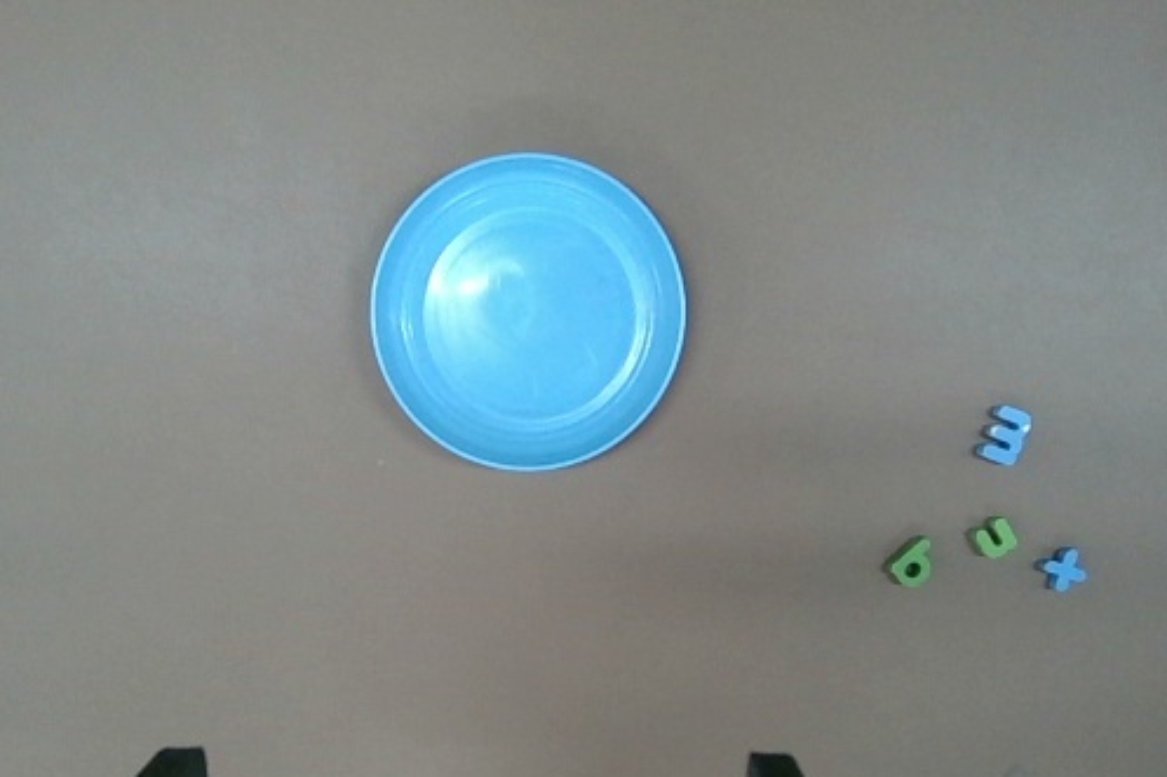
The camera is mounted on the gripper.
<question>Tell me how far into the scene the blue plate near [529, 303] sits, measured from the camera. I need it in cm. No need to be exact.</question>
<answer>59 cm</answer>
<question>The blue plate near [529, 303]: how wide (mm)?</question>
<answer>199 mm</answer>
